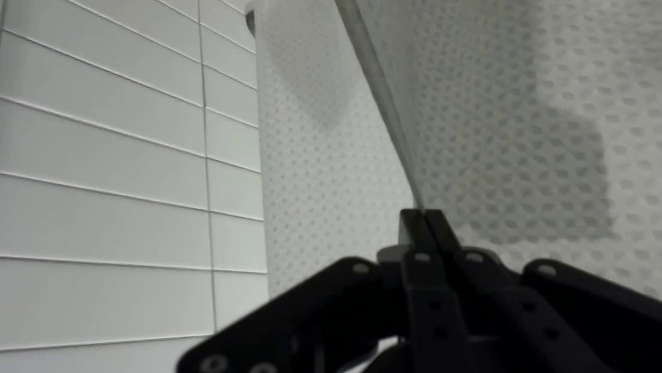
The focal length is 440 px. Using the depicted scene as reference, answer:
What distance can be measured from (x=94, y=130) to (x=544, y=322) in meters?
0.486

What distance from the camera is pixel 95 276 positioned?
41.9 centimetres

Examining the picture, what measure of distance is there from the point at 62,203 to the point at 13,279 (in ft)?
0.262

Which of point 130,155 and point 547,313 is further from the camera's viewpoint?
point 130,155

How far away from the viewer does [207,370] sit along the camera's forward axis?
84 mm

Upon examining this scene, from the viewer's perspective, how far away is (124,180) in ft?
1.561

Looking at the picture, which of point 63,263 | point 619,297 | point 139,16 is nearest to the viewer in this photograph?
point 619,297

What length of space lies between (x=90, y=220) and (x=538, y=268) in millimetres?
427

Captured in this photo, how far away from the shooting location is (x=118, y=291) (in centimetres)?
43.1

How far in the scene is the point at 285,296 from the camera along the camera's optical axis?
0.353 ft

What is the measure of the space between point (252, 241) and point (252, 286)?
60 mm

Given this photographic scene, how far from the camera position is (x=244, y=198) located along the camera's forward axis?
60.2cm

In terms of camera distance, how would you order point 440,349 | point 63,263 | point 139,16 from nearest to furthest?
1. point 440,349
2. point 63,263
3. point 139,16

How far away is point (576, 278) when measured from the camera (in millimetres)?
114

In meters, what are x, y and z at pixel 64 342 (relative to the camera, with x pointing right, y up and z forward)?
(-0.226, -0.133, 0.380)

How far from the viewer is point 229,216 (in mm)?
572

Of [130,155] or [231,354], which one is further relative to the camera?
[130,155]

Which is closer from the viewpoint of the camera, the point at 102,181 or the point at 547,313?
the point at 547,313

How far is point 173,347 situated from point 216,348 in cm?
41.3

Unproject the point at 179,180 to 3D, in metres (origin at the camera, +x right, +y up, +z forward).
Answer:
(-0.180, 0.007, 0.532)

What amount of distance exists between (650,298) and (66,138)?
484mm

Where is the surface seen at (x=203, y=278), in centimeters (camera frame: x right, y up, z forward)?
(-14.7, -10.7, 51.2)

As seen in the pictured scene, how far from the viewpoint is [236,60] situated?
2.230ft
